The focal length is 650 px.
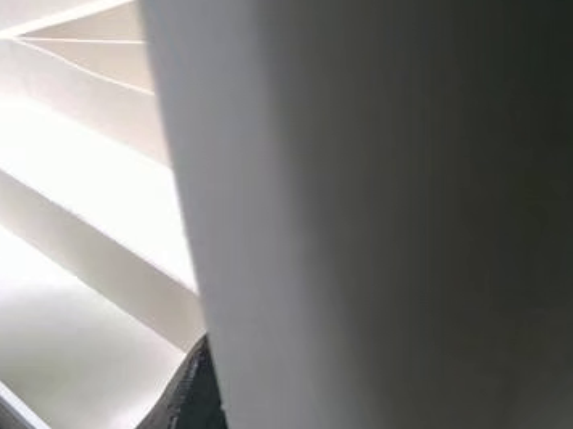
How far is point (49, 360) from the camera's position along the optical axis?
203 millimetres

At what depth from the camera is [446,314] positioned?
1.92 inches

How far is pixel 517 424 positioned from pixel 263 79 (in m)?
0.035

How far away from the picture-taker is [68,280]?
0.775 feet

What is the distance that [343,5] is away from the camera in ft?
0.140

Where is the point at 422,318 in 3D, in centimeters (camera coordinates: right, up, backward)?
(1.1, -0.8, -5.0)

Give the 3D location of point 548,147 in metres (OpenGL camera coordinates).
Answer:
(0.018, 0.005, -0.042)

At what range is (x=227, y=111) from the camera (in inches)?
2.01

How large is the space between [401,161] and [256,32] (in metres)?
0.014

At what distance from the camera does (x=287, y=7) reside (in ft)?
0.146

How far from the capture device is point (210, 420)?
0.065 metres

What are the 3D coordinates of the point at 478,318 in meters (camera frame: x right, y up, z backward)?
(0.015, -0.008, -0.048)

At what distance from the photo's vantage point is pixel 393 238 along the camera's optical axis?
4.8cm

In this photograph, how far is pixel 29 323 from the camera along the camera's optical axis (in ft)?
0.716

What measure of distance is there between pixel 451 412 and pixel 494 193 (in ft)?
0.065

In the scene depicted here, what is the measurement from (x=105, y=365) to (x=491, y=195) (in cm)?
17.6
